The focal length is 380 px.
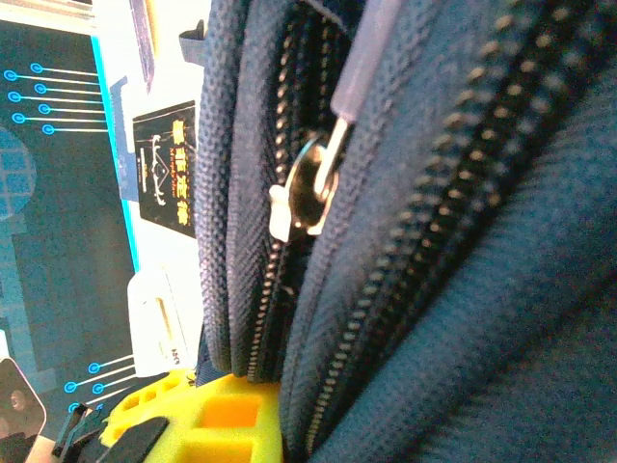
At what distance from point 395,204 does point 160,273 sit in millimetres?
557

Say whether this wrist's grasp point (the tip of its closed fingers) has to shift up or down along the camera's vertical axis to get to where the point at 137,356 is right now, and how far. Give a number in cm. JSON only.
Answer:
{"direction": "down", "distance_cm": 13.6}

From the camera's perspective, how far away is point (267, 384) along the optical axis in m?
0.075

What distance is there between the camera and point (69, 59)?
2.244ft

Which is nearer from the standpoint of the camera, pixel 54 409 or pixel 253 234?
pixel 253 234

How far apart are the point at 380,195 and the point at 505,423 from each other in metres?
0.034

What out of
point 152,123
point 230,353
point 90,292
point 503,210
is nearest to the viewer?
point 503,210

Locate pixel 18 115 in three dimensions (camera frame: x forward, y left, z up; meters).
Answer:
(0.626, 0.490, 0.195)

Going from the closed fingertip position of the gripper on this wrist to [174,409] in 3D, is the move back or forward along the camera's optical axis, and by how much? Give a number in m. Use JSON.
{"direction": "back", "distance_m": 0.027}

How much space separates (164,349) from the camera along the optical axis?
1.744 feet

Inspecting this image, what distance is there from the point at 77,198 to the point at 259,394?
0.726 meters

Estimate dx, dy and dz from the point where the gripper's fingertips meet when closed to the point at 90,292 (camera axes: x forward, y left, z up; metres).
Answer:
(0.565, 0.389, -0.073)

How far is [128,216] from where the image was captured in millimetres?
716

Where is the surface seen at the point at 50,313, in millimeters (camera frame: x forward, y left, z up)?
(618, 431, -136)

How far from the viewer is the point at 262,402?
2.71 inches

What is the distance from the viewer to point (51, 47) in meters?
0.668

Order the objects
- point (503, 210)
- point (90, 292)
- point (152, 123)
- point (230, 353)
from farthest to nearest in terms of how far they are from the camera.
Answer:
point (90, 292), point (152, 123), point (230, 353), point (503, 210)

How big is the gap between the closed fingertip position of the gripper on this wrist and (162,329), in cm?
49.9

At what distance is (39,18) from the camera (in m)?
0.643

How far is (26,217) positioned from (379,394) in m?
0.739

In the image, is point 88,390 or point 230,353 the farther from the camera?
point 88,390

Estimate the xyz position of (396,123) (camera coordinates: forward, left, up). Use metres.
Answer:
(0.047, -0.011, 0.013)

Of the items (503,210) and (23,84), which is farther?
(23,84)

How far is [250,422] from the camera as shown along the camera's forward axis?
70 millimetres

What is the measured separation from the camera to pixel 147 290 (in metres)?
0.538

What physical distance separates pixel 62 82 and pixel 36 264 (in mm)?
329
